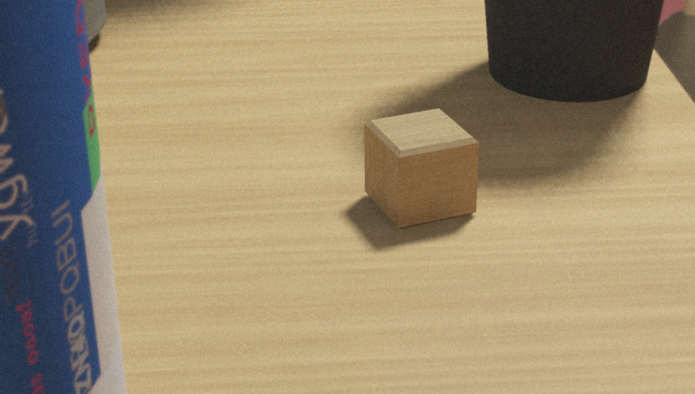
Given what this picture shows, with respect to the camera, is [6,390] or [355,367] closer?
[6,390]

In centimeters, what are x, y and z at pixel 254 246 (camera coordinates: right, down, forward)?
(-2.3, 1.2, 31.3)

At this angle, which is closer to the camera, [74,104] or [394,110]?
[74,104]

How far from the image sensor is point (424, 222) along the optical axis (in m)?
0.321

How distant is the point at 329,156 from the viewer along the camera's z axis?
14.08 inches

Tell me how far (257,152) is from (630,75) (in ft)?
0.389

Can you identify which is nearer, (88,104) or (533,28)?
(88,104)

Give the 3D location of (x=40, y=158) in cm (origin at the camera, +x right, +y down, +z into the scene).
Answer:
(-4.1, -0.5, 17.1)

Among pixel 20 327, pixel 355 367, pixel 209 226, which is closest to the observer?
pixel 20 327

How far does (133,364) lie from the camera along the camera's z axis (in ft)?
0.883

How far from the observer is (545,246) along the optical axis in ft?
1.022

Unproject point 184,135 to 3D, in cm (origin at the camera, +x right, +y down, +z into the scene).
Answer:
(-4.8, -1.8, 37.1)

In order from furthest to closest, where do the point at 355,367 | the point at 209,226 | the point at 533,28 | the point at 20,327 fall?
the point at 533,28, the point at 209,226, the point at 355,367, the point at 20,327

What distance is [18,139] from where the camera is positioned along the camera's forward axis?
166mm

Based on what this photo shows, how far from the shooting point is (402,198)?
315 mm

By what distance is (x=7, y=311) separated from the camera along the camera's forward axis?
172mm

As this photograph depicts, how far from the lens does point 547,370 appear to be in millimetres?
266

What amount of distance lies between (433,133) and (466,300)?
1.93 inches

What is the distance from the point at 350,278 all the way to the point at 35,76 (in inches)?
5.62

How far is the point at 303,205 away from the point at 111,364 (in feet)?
0.439

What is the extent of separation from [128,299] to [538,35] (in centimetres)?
15.7

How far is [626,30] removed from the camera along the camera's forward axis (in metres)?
0.379
